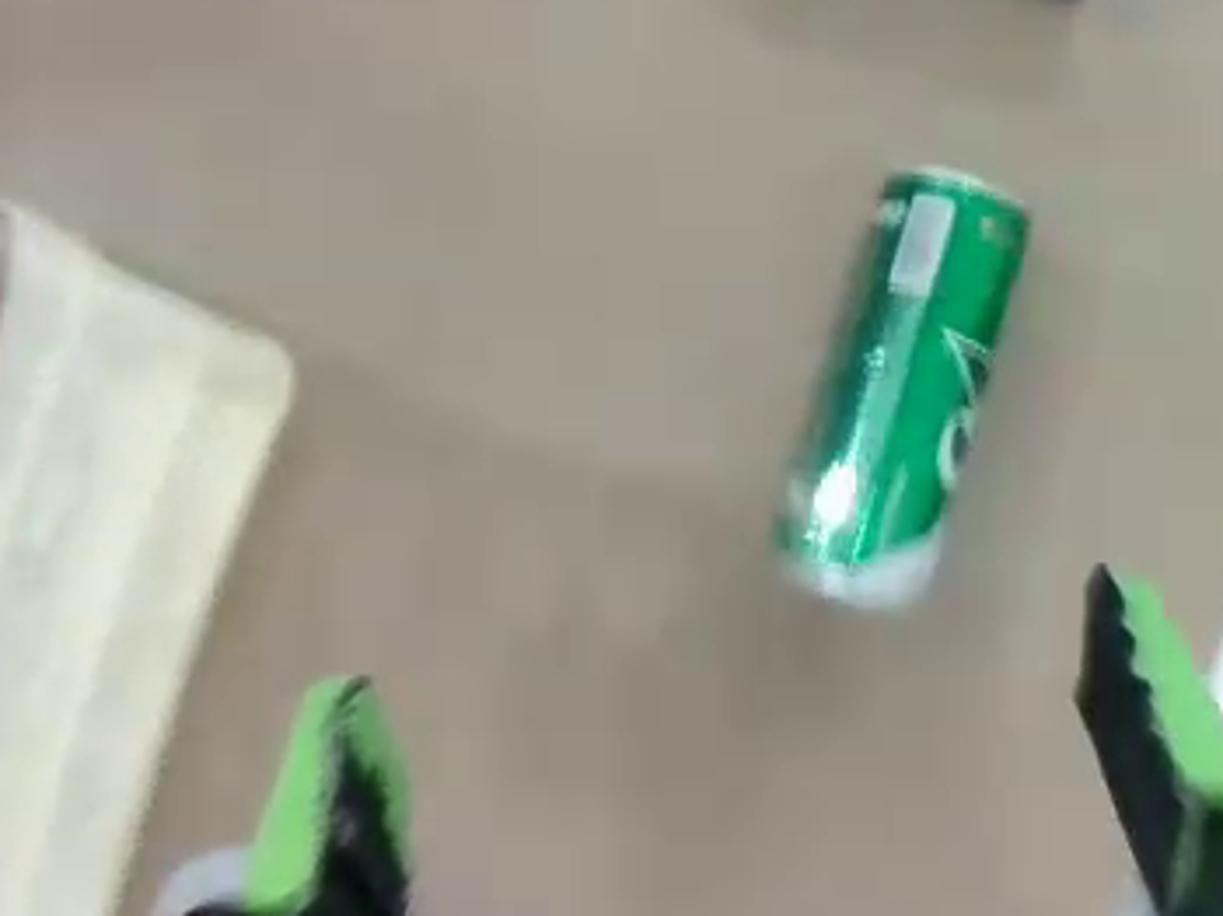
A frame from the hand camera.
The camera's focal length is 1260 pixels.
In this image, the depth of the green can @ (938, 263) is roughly 39.4 centimetres.
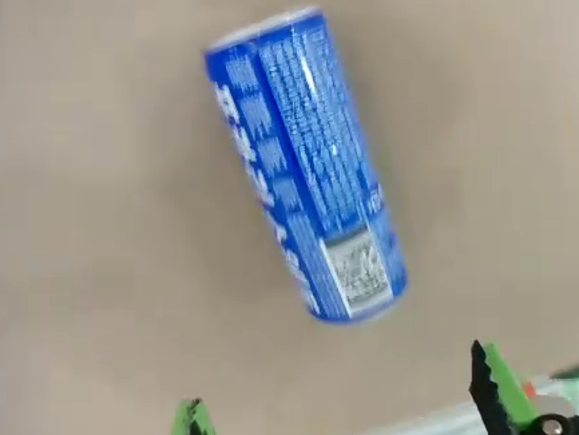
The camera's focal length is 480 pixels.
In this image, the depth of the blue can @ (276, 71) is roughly 15.4 centimetres.
